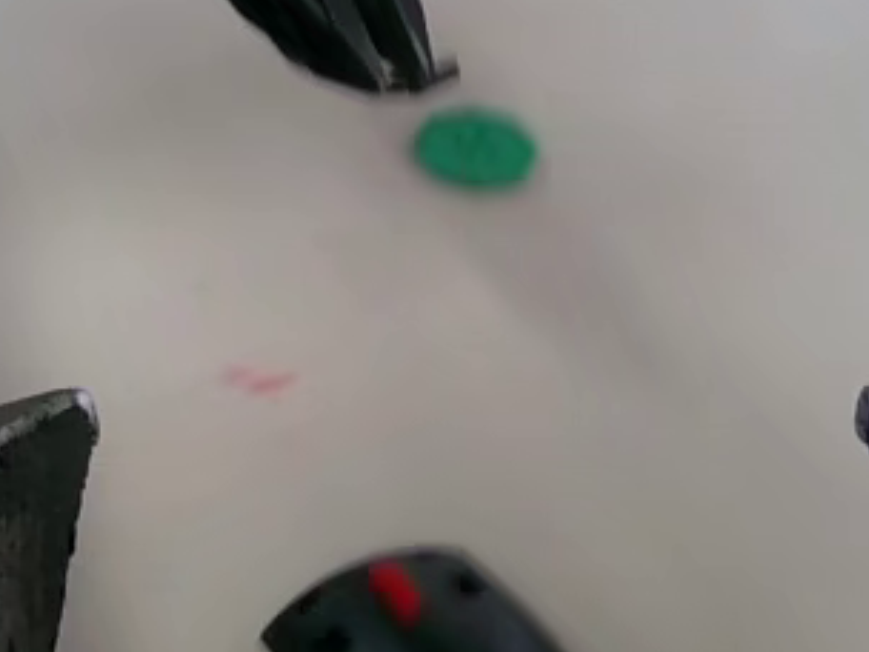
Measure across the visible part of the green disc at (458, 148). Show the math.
Real size ≈ 4.6 cm
Endpoints: (413, 148), (535, 148)
Size in the image = 535 - 413 = 122 px
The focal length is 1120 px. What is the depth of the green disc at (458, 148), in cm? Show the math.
Distance = focal length × real size / size in the image = 1120 × 4.6 / 122 = 42.2 cm
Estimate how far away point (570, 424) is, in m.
0.325
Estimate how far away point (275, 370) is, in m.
0.334
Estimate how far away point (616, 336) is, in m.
0.352
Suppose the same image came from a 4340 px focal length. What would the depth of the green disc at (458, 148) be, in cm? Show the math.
Distance = focal length × real size / size in the image = 4340 × 4.6 / 122 = 163.6 cm
